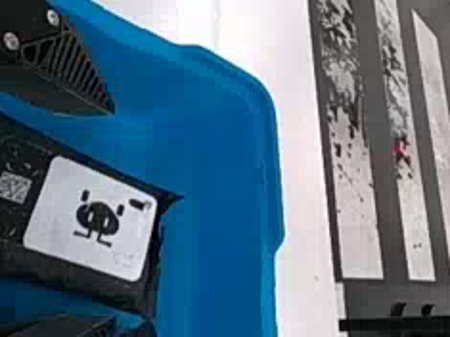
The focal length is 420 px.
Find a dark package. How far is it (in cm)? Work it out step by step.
Pixel: (33, 215)
Endpoints: (24, 277), (58, 144)
Apparent span = √((58 − 24)² + (277 − 144)²) = 137 px
True span ≈ 7.1 cm
Distance from the camera = focal length × true span / apparent span = 420 × 7.1 / 137 = 21.8 cm
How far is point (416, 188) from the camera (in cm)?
269.4
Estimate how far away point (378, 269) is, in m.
2.111
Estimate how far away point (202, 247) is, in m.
0.307
